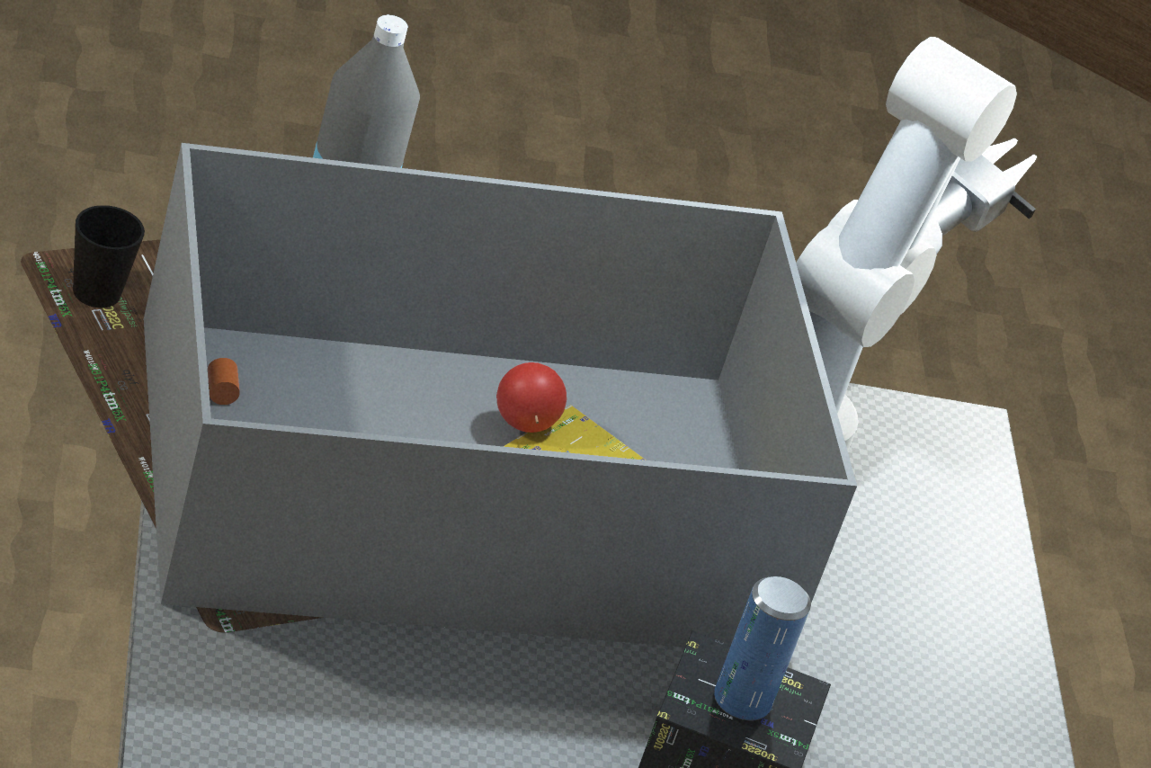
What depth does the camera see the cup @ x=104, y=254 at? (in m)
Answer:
3.48 metres
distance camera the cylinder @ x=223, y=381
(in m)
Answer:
3.45 metres
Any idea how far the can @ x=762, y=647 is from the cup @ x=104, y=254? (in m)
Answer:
0.80 metres
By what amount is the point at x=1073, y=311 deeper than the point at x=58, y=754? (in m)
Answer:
1.21 metres
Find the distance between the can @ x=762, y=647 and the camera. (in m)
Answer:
3.12 metres
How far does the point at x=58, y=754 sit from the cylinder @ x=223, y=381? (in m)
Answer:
1.05 metres
